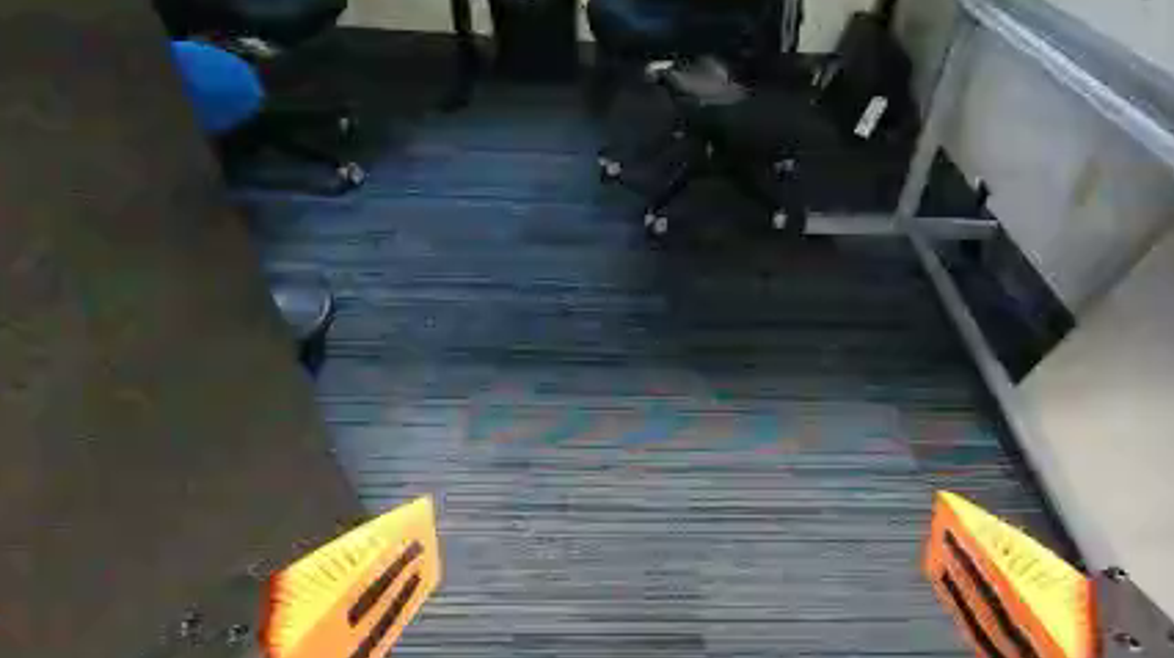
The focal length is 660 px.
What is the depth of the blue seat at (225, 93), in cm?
112.2
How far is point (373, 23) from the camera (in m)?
2.727
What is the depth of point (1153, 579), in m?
1.030
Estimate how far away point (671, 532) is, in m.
1.167
